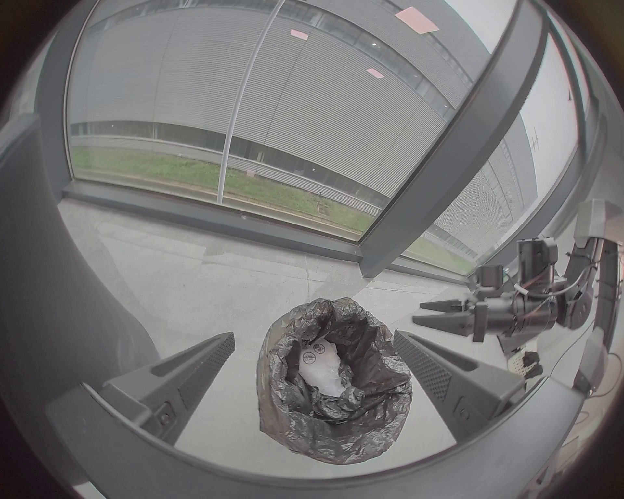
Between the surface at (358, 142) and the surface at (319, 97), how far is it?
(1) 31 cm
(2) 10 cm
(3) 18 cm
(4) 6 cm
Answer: 3
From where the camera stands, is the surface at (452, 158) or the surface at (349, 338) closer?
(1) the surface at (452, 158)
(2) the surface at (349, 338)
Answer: 2
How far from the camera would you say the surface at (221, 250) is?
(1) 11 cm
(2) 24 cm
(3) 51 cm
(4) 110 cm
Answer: 3
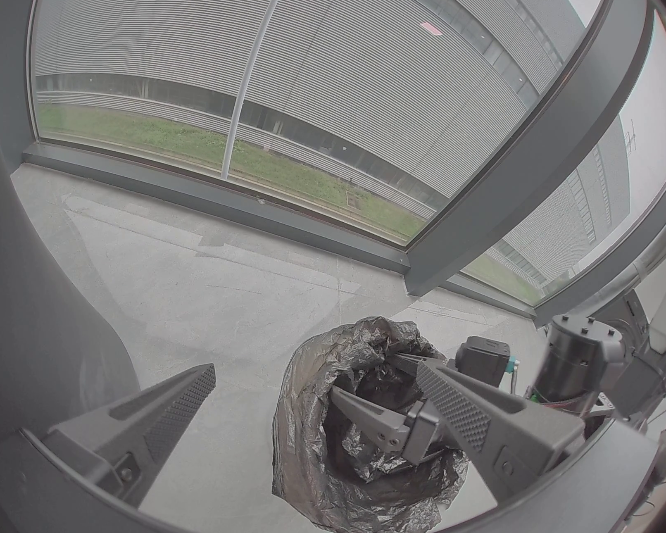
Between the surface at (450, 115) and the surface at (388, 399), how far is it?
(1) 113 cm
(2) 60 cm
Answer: 2
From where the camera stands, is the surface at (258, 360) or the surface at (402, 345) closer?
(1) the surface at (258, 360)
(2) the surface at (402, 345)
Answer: 2
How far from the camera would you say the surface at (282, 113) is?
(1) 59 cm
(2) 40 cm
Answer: 2
